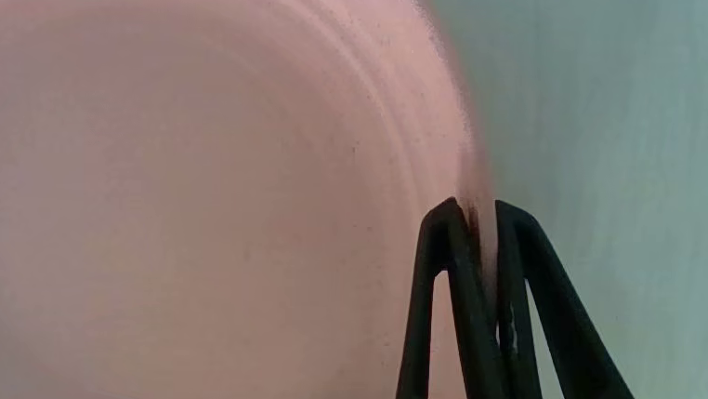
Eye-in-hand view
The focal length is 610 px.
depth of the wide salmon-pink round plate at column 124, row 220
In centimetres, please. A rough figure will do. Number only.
16
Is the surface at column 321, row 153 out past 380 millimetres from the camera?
No.
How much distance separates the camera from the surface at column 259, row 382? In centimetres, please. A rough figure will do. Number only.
16
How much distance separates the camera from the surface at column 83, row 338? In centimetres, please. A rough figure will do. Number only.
17
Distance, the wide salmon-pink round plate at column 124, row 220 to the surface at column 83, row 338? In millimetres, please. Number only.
34
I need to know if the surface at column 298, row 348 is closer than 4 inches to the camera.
No.
